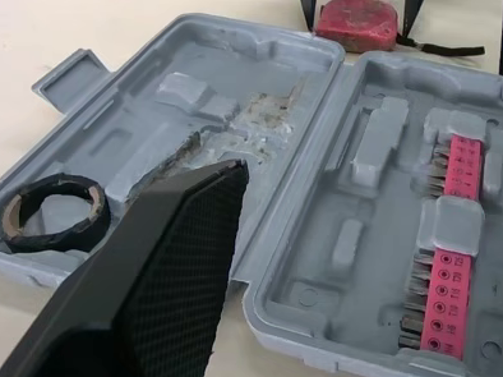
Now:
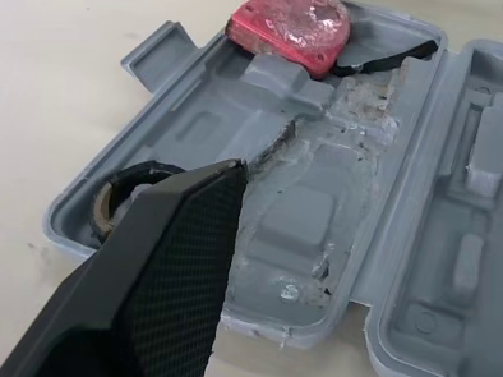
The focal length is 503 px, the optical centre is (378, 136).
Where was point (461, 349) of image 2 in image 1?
[336, 316]
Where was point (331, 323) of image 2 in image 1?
hidden
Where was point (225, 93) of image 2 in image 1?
[135, 111]
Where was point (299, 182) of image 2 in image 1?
hidden
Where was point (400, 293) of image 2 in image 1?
[279, 270]
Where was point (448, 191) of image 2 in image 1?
[336, 184]
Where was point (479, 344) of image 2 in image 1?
[353, 311]
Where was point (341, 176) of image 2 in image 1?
hidden
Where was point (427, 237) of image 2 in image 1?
[312, 224]
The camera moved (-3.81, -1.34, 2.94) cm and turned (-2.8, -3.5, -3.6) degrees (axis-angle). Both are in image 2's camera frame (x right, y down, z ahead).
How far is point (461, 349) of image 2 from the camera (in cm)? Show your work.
In image 1: (336, 316)
Lens distortion: small
Without the rotation = (336, 316) rotated by (2.8, 3.5, 3.6) degrees = (357, 286)
Shift in x = 357 − 461 = -104 px
Pixels from centre = 357 − 378 = -21 px
Depth = (focal length × move right − pixels from centre × move ahead) ÷ shift = (503 × (-3.81) − (-21) × 2.94) ÷ (-104) = (-1916.43 − (-61.74)) ÷ (-104) = -1854.69 ÷ (-104) = 17.8 cm
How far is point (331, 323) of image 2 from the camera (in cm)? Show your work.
In image 1: hidden, so can't triangulate
Estimated depth ≈ 16.5 cm
